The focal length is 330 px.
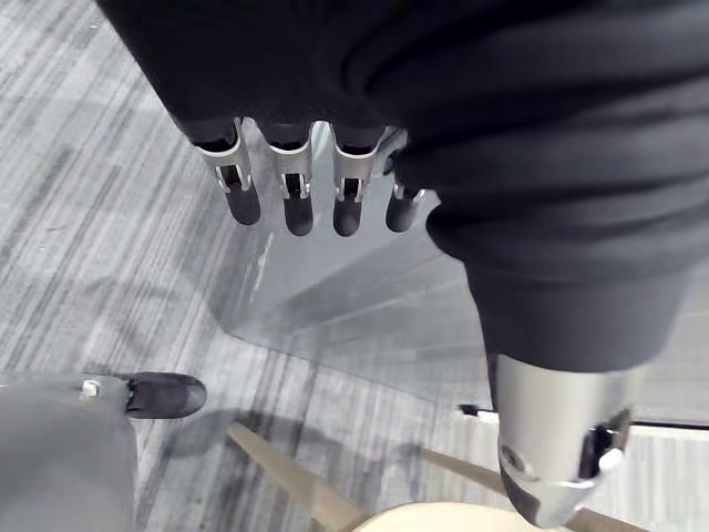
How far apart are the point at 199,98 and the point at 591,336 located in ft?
0.325

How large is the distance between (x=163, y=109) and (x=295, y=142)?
645 mm

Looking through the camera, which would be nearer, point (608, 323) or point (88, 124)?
point (608, 323)

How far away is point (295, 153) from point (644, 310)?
0.387 ft

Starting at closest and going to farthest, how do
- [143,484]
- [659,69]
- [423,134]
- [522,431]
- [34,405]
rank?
[659,69]
[423,134]
[522,431]
[34,405]
[143,484]

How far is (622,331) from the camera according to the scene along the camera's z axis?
0.206 feet

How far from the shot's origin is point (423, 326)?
0.317 metres

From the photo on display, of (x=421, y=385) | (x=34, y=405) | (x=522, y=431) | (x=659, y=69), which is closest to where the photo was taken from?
(x=659, y=69)

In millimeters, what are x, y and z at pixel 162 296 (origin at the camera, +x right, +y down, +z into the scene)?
(-322, 32, 541)

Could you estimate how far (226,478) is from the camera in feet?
1.731

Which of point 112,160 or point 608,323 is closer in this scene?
point 608,323

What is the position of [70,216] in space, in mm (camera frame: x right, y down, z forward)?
(-447, -93, 513)

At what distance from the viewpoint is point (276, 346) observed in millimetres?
570

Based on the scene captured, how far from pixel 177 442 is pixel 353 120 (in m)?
0.587

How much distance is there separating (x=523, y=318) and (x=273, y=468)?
359 millimetres

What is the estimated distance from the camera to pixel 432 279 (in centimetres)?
22.1

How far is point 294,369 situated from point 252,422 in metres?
0.109

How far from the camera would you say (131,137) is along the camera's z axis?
1.887 ft

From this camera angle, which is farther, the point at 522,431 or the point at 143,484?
the point at 143,484

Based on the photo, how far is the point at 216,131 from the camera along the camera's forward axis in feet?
0.317

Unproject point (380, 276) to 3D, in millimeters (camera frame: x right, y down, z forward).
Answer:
(13, 0, 231)

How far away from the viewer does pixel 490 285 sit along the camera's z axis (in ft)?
0.228

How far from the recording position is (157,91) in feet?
0.264
